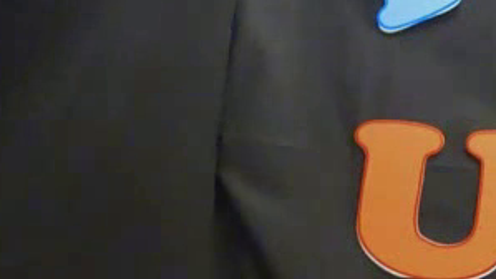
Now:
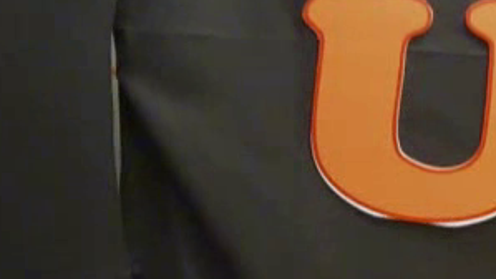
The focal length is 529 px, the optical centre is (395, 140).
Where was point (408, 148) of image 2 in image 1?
[423, 231]
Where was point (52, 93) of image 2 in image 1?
[168, 175]
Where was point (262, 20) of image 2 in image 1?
[325, 137]
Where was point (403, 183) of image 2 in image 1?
[419, 254]
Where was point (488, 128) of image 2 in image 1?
[478, 219]
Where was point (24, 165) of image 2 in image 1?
[143, 225]
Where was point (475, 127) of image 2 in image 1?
[470, 217]
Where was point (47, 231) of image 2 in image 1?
[153, 275]
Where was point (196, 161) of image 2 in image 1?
[269, 233]
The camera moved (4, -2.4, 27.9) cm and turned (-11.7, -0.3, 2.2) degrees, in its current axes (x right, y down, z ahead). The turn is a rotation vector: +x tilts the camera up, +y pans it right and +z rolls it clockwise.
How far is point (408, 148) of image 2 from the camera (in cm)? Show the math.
Match in image 1: (423, 231)
Lens distortion: too large to triangulate
Estimated depth ≈ 59.6 cm
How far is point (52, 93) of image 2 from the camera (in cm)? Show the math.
Match in image 1: (168, 175)
Lens distortion: too large to triangulate
Estimated depth ≈ 53.8 cm
